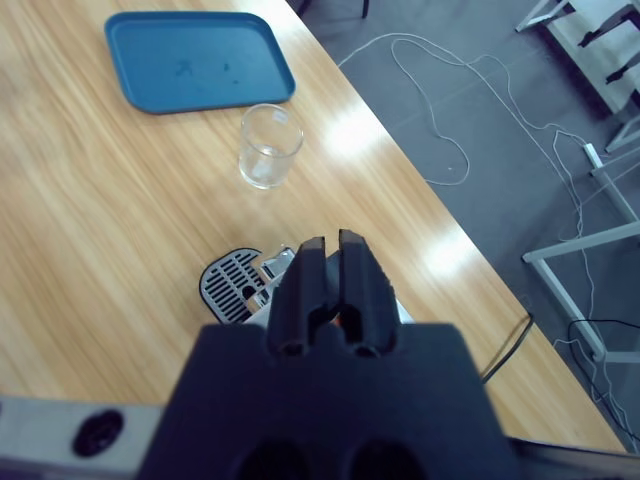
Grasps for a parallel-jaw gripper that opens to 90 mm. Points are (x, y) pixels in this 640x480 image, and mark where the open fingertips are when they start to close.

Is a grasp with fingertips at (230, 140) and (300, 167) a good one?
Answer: Yes

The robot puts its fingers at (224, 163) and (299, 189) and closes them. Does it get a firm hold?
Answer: No

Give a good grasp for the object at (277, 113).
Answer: [[232, 130], [303, 157]]

